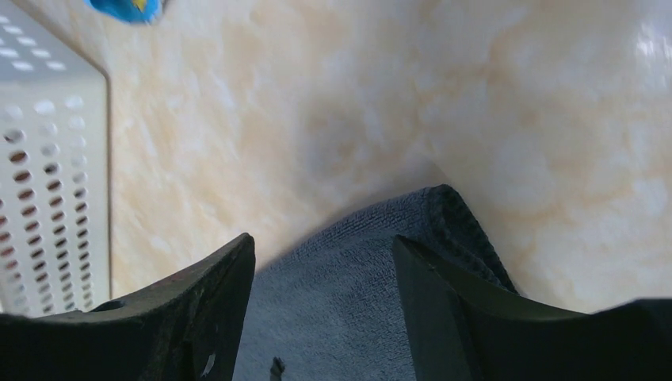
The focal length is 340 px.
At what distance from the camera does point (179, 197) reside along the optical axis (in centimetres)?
22.8

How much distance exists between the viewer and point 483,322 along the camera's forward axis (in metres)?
0.065

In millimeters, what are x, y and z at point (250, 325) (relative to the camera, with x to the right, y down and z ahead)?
(-59, 91, 235)

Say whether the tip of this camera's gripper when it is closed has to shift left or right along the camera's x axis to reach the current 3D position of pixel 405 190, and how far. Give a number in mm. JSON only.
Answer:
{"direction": "right", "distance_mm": 33}

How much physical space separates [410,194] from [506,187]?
0.116 feet

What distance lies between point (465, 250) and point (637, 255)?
52 millimetres

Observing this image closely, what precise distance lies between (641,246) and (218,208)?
7.82 inches

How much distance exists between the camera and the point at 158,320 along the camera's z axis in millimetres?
65

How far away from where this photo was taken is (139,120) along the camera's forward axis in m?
0.219

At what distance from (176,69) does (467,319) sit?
18.6 cm

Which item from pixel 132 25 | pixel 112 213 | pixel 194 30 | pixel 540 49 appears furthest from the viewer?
pixel 112 213

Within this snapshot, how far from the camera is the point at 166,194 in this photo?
0.235 metres

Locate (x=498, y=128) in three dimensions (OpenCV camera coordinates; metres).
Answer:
(0.055, -0.022, 0.116)

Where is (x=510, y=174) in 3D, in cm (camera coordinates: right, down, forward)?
(6.1, -0.6, 11.9)

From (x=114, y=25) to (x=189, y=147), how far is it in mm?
83

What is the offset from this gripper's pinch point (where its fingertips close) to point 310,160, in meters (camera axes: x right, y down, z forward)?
(-0.008, -0.035, 0.012)

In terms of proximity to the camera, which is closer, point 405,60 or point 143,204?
point 405,60

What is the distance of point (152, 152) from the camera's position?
22.5 cm

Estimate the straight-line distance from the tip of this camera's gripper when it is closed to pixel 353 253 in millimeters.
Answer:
21

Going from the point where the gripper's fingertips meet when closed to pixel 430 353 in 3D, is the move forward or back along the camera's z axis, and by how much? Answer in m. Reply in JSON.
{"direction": "back", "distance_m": 0.050}

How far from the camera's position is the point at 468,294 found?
0.266 feet

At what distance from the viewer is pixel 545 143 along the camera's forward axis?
11.1cm

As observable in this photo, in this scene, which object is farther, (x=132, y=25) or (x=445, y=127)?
(x=132, y=25)

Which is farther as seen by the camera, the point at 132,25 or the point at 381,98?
the point at 132,25

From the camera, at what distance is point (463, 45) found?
11.2 cm

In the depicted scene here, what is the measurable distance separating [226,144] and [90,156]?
0.414 ft

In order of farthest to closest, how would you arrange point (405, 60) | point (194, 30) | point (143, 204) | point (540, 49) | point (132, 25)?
point (143, 204) > point (132, 25) > point (194, 30) > point (405, 60) > point (540, 49)
